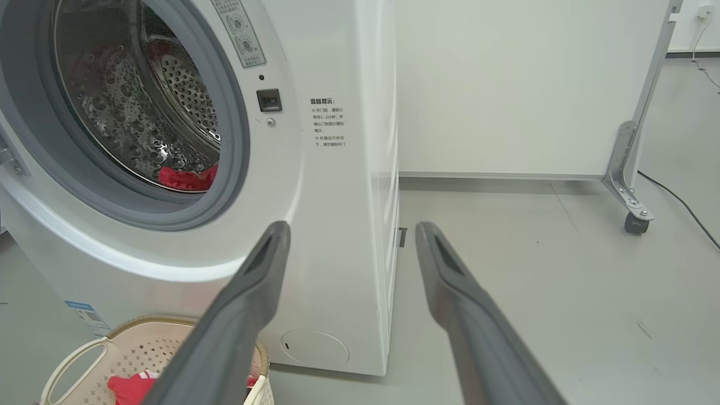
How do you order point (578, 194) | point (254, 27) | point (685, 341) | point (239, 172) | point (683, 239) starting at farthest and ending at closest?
point (578, 194) > point (683, 239) > point (685, 341) > point (239, 172) > point (254, 27)

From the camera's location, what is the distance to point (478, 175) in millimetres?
916

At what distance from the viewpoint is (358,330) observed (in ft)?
1.403

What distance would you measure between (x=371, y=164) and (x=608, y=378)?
0.506m

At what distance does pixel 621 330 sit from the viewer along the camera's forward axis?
0.545 meters

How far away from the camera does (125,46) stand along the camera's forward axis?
1.993 ft

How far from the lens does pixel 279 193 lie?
0.345 meters

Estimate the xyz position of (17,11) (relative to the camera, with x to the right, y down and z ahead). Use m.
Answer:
(-0.346, -0.195, 0.296)

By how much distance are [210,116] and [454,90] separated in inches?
22.70

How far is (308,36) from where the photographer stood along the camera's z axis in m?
0.252

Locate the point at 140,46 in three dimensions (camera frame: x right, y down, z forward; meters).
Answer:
(-0.449, -0.320, 0.637)

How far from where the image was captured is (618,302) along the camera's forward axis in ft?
1.962

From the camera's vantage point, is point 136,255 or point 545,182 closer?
point 136,255

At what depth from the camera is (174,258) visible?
1.372 feet

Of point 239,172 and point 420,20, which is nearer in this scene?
point 239,172

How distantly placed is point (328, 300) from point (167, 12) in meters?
0.340

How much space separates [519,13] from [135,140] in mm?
830

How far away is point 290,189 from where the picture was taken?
0.339 metres

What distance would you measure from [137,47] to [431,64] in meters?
0.639

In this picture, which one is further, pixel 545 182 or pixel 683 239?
pixel 545 182

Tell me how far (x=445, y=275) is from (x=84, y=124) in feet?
1.841

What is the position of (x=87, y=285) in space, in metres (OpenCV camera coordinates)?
(-0.428, 0.129, 0.456)

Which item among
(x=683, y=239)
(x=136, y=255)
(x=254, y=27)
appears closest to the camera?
(x=254, y=27)
